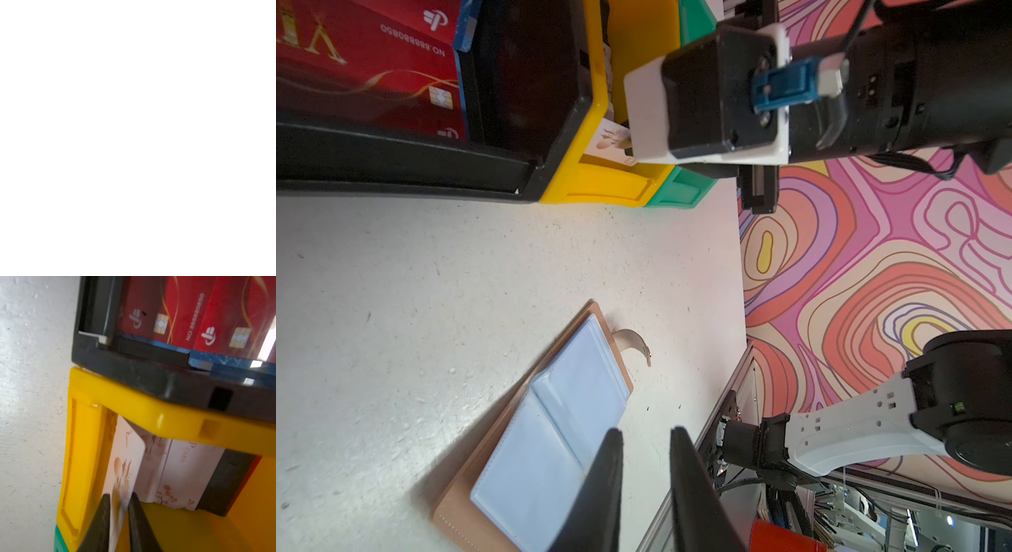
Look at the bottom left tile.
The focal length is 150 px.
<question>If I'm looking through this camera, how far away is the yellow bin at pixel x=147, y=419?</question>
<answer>about 5.1 cm</answer>
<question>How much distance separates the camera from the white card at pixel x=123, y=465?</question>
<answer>about 8.3 cm</answer>
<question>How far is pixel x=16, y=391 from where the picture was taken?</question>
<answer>about 11.2 cm</answer>
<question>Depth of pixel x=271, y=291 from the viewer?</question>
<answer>about 9.7 cm</answer>
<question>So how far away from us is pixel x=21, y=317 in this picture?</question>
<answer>about 9.7 cm</answer>
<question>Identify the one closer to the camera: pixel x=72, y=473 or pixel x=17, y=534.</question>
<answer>pixel x=72, y=473</answer>
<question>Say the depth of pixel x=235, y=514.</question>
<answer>about 16.1 cm</answer>
